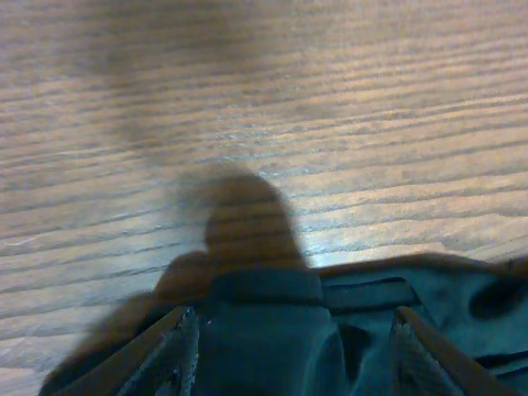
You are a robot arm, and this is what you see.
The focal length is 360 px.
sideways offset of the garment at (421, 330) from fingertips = 0.030 meters to the right.
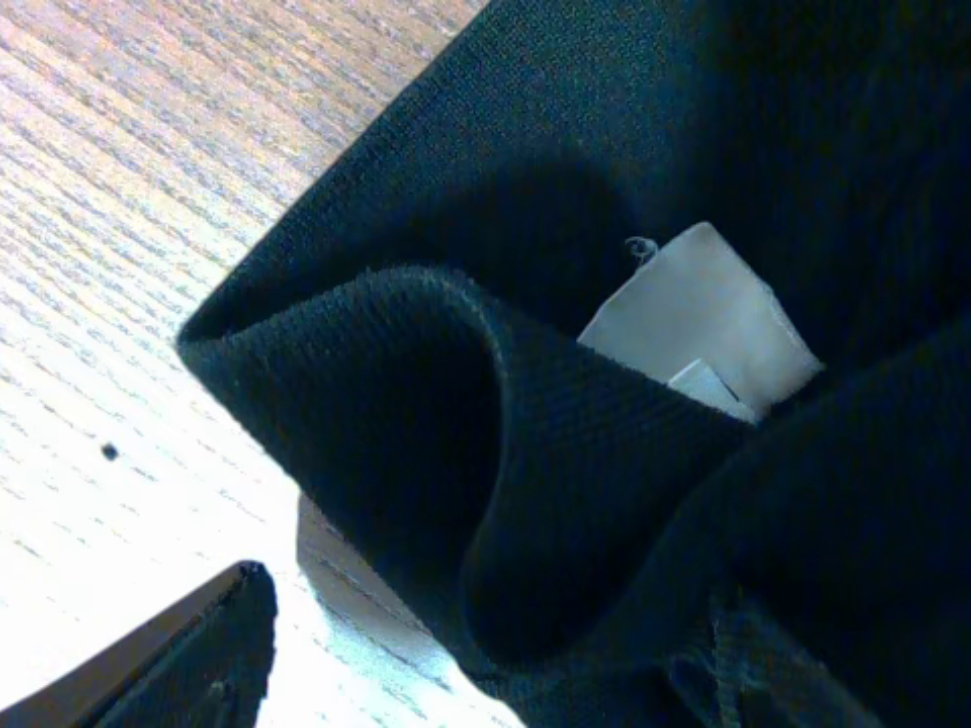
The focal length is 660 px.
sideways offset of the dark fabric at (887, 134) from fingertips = 0.052 meters to the right.
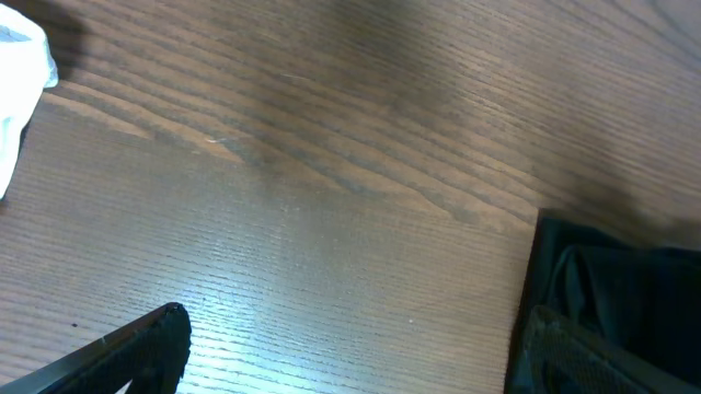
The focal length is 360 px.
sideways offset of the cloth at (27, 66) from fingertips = 0.179 meters to the left.
